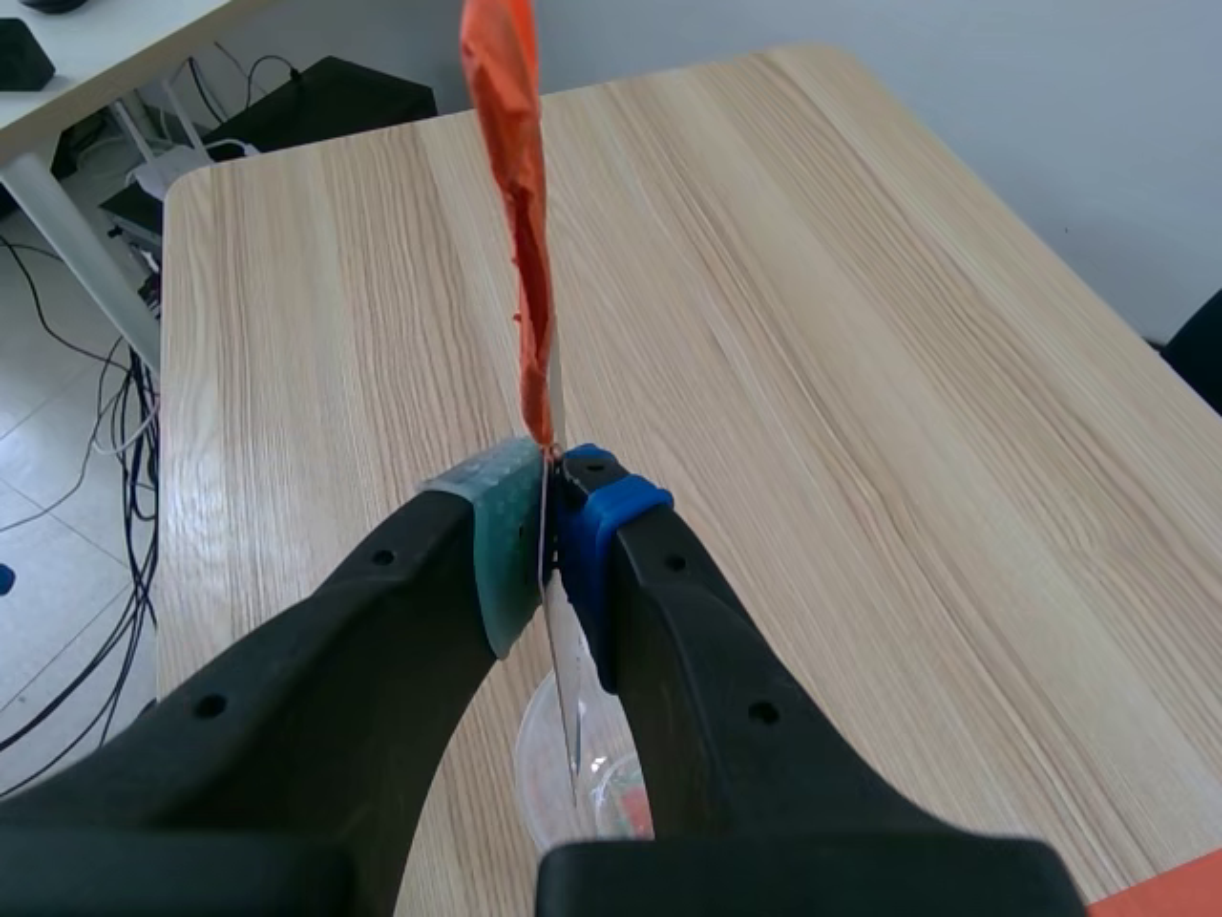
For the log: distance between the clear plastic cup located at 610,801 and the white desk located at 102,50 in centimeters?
84.7
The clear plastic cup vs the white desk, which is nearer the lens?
clear plastic cup
